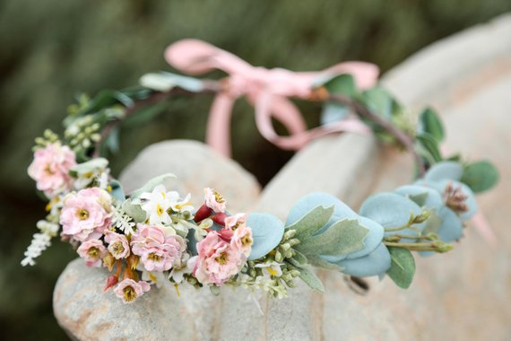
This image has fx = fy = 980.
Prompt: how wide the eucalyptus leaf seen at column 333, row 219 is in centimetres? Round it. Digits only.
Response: 3

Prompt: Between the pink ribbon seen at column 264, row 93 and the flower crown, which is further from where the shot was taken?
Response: pink ribbon

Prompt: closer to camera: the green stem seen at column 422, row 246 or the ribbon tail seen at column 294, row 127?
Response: green stem

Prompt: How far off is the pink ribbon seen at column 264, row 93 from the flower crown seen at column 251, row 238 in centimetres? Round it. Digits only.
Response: 20

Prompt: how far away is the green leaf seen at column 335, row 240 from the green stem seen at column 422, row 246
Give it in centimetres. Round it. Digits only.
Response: 4

